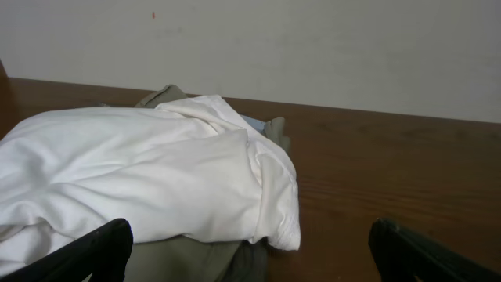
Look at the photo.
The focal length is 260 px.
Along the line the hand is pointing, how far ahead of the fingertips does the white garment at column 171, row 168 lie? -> 11.1 centimetres.
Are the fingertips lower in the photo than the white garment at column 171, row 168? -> Yes.
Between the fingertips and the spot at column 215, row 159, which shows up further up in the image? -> The spot at column 215, row 159.
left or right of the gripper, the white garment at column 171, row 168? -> Left.
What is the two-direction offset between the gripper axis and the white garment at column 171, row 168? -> Left by 6.8 centimetres / down by 4.2 centimetres.
